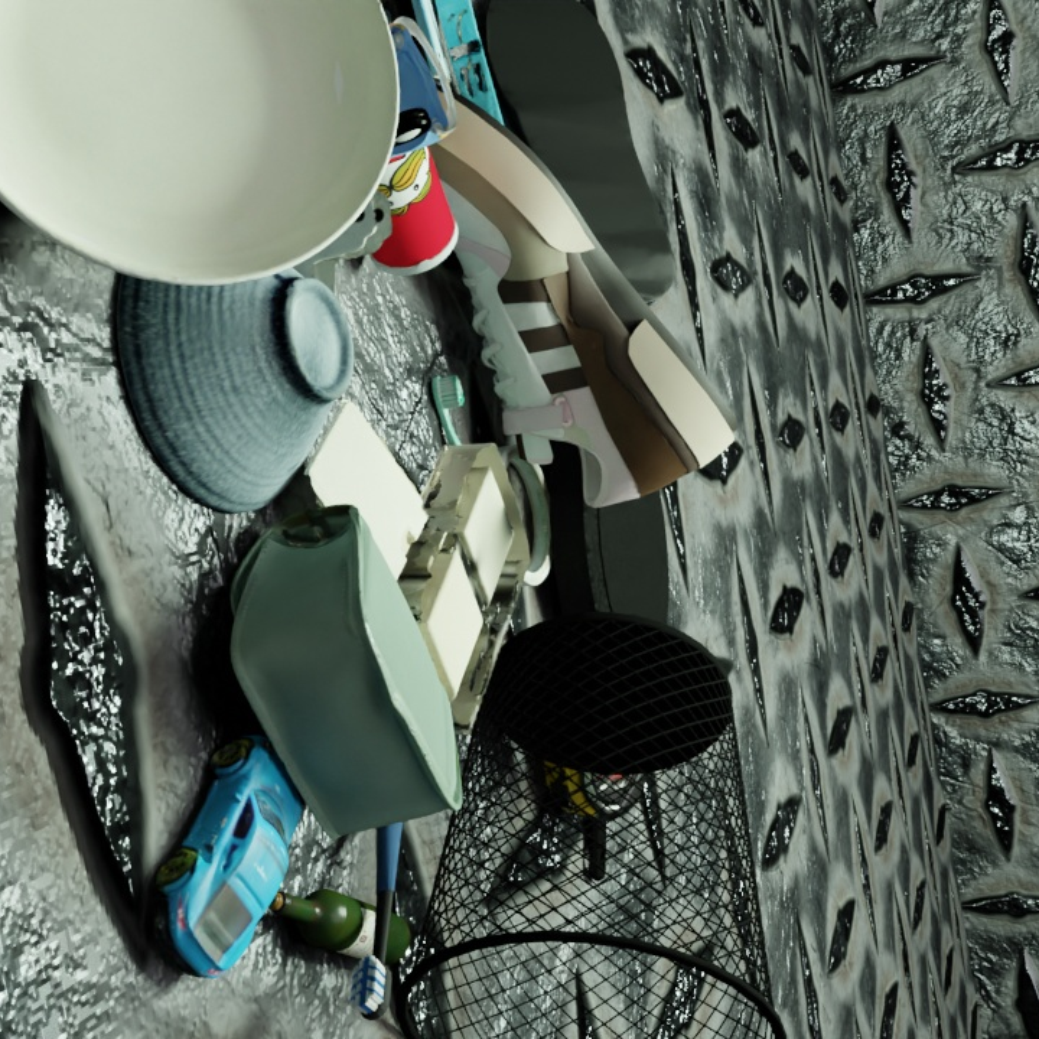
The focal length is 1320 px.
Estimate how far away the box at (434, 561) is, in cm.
69.4
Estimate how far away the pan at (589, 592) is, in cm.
95.9
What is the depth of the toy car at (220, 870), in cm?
53.7
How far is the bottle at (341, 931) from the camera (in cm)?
59.7
